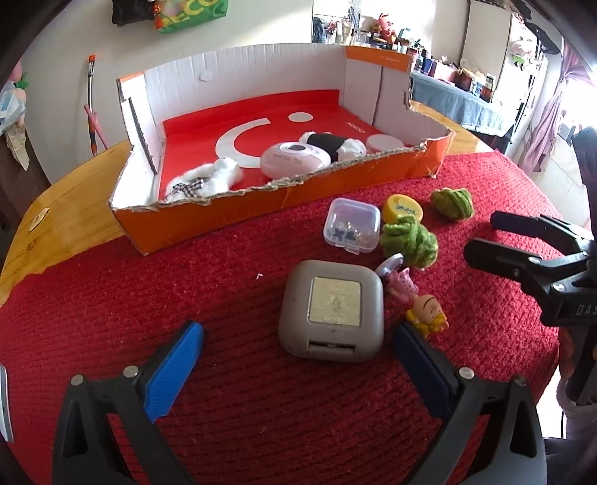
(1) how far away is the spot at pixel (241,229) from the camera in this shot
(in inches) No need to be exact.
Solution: 6 in.
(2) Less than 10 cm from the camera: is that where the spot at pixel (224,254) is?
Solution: No.
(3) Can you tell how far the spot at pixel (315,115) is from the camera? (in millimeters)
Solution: 267 mm.
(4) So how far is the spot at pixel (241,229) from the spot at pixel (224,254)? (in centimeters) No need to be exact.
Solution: 2 cm.
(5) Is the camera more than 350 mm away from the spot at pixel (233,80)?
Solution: No.
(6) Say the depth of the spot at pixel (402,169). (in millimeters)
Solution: 172 mm.
